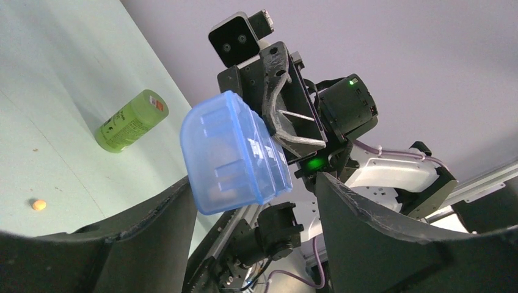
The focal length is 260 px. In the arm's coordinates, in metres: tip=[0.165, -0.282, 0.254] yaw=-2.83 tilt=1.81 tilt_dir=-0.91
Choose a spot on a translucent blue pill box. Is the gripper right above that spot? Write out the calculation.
Translucent blue pill box: pixel (236, 164)
Spot straight below the gripper: below the picture
Offset right in the picture: about -0.033 m
Offset up in the picture: about -0.045 m (as if seen from straight overhead; perspective puts the point's pixel above the landing spot)
Picture right, in the arm's axes = (cos(yaw), sin(yaw)) = (cos(-2.83), sin(-2.83)) = (-0.952, -0.307)
Picture up, in the arm's axes = (-sin(yaw), cos(yaw)) = (0.307, -0.952)
Move = offset right * picture right + offset up * picture up = -0.033 * (-0.952, -0.307) + (-0.045) * (0.307, -0.952) = (0.018, 0.053) m
New position = tip + move = (0.165, -0.282) + (0.018, 0.053) = (0.183, -0.229) m
Distance to move = sqrt(0.018^2 + 0.053^2) = 0.056 m
Lined up (within 0.02 m)? 0.056 >= 0.02, so no
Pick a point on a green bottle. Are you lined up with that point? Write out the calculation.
Green bottle: pixel (143, 113)
Spot straight below the gripper: below the picture
Offset right in the picture: about -0.068 m
Offset up in the picture: about 0.229 m
Picture right, in the arm's axes = (cos(yaw), sin(yaw)) = (cos(-2.83), sin(-2.83)) = (-0.952, -0.307)
Picture up, in the arm's axes = (-sin(yaw), cos(yaw)) = (0.307, -0.952)
Move = offset right * picture right + offset up * picture up = -0.068 * (-0.952, -0.307) + 0.229 * (0.307, -0.952) = (0.135, -0.197) m
New position = tip + move = (0.165, -0.282) + (0.135, -0.197) = (0.300, -0.479) m
Distance to move = sqrt(0.135^2 + (-0.197)^2) = 0.239 m
Lined up (within 0.02 m)? 0.239 >= 0.02, so no
